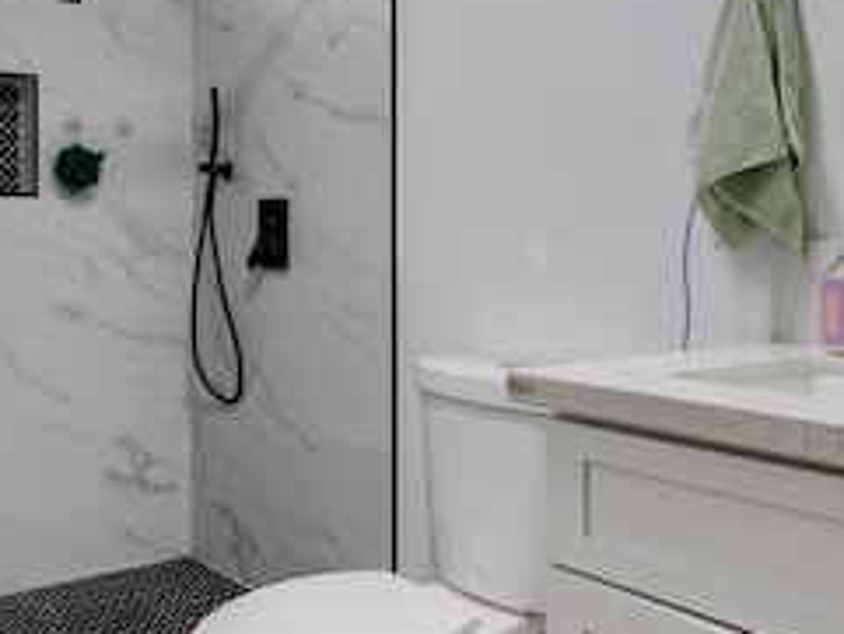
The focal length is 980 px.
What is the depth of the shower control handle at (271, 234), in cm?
272.9
